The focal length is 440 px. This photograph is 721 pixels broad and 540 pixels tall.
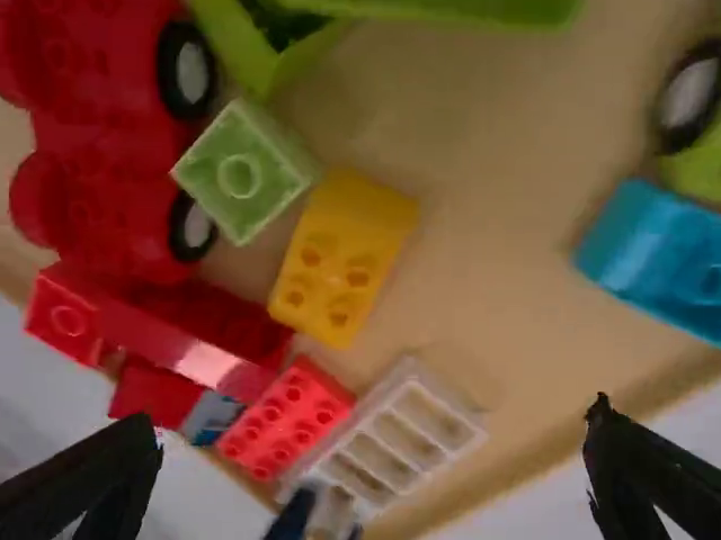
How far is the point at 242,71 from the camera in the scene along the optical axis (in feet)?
0.415

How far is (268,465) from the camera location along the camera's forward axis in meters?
0.197

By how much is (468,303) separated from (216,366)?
9.3cm

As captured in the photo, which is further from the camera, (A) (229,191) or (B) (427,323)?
(B) (427,323)

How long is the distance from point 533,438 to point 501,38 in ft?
0.493

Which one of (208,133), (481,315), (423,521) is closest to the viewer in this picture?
(208,133)

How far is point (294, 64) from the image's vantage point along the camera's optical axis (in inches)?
4.99

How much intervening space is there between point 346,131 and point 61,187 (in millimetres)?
94

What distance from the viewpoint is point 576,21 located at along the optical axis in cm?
12.3

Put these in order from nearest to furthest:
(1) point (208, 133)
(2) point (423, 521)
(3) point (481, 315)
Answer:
(1) point (208, 133) < (3) point (481, 315) < (2) point (423, 521)

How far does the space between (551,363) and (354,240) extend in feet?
0.298

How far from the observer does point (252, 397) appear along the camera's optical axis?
159mm

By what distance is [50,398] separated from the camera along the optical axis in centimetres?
22.4

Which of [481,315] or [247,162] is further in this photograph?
[481,315]

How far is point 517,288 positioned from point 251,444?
13.2cm

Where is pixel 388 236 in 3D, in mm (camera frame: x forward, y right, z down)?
(138, 6, -12)

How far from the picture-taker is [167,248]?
0.142 meters

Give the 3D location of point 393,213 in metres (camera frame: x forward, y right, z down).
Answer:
(0.142, 0.008, -0.020)

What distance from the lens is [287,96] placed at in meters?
0.144

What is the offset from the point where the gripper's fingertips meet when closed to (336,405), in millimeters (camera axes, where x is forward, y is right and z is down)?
(84, -14, 19)

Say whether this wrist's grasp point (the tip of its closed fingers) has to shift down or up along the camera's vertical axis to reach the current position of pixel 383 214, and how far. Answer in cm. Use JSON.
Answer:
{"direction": "up", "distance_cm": 5.4}

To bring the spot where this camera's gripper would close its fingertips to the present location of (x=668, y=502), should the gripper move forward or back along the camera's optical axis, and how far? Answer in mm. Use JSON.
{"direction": "back", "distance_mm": 26}

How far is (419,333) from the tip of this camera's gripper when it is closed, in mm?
79

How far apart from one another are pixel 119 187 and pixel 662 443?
152 millimetres

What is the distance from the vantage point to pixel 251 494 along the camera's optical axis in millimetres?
208

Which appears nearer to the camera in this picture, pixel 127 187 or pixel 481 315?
pixel 127 187

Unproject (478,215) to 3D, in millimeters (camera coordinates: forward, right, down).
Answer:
(149, 37, -20)
